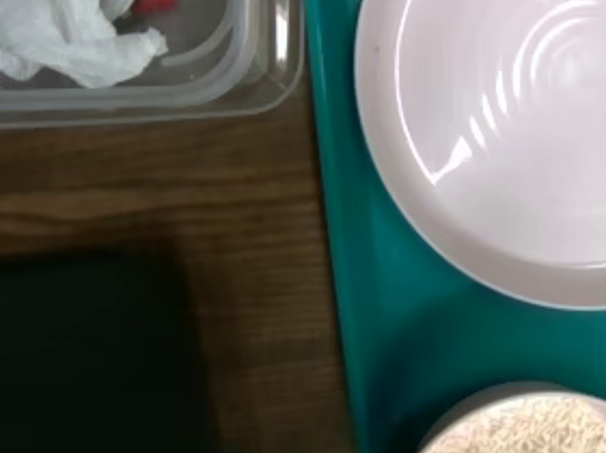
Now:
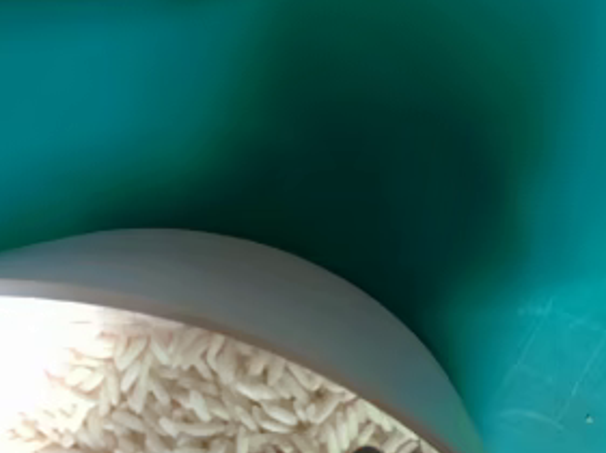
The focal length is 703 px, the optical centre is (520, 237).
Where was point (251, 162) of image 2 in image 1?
[578, 367]
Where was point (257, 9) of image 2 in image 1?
[598, 319]
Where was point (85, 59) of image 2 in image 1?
[539, 324]
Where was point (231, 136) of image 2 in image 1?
[576, 357]
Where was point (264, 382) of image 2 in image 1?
[578, 448]
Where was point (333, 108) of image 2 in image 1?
out of view
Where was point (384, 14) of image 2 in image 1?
out of view
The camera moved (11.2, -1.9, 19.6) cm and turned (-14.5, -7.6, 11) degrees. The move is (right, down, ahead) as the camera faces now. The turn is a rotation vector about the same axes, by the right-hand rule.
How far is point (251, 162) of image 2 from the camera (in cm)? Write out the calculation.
Same point in image 1: (578, 367)
Lens distortion: small
With the camera's turn undone = (578, 367) rotated by (14.5, 7.6, -11) degrees = (679, 167)
Disparity in x = 679 − 251 = 428 px
Pixels from centre = 679 − 520 = 159 px
Depth = (focal length × move right − pixels from centre × move ahead) ÷ disparity = (703 × 11.2 − 159 × 19.6) ÷ 428 = (7873.6 − 3116.4) ÷ 428 = 4757.2 ÷ 428 = 11.1 cm
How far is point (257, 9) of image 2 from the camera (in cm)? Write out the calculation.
Same point in image 1: (598, 319)
Lens distortion: small
With the camera's turn undone = (598, 319) rotated by (14.5, 7.6, -11) degrees = (692, 115)
Disparity in x = 692 − 257 = 435 px
Pixels from centre = 692 − 520 = 172 px
Depth = (focal length × move right − pixels from centre × move ahead) ÷ disparity = (703 × 11.2 − 172 × 19.6) ÷ 435 = (7873.6 − 3371.2) ÷ 435 = 4502.4 ÷ 435 = 10.4 cm
